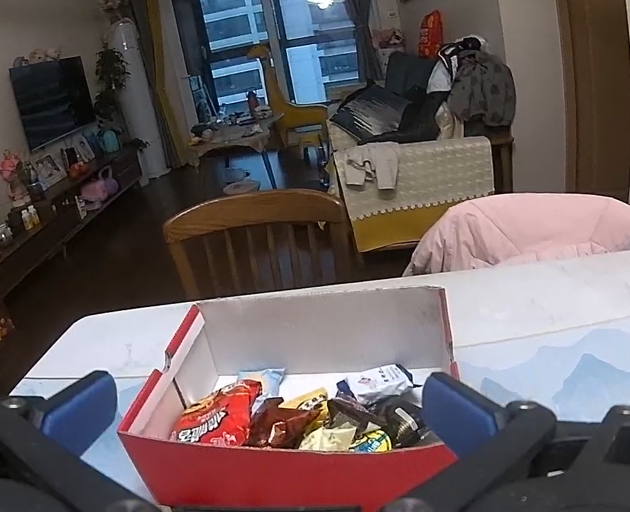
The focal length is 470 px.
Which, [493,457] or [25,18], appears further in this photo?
[25,18]

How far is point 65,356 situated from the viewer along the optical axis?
65.4cm

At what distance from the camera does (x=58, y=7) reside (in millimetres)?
3533

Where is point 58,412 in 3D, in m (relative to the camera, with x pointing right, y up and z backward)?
(-0.058, -0.036, -0.092)

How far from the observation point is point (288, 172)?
420.6 centimetres

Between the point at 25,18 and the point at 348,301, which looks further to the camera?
the point at 25,18

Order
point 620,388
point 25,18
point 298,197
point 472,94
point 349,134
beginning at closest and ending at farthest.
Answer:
1. point 620,388
2. point 298,197
3. point 472,94
4. point 349,134
5. point 25,18

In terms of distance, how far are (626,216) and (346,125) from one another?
213.4cm

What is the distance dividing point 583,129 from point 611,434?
8.014ft

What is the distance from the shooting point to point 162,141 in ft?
15.710

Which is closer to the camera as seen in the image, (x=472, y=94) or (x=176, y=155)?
(x=472, y=94)

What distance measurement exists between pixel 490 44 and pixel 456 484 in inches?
95.30

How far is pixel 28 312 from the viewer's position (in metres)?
2.426

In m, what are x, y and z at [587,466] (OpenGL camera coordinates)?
(0.047, -0.035, -0.064)

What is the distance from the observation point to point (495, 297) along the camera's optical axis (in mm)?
637

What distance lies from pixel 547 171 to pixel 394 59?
8.478 ft

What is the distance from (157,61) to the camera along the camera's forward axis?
4566 mm

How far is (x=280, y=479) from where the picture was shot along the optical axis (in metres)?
0.339

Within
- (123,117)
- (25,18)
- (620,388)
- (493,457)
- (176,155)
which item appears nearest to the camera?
(493,457)

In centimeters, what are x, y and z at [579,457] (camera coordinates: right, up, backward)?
(4.7, -3.4, -6.8)

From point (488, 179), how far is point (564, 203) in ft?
4.235

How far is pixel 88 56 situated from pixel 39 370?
175.84 inches

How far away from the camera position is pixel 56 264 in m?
3.039
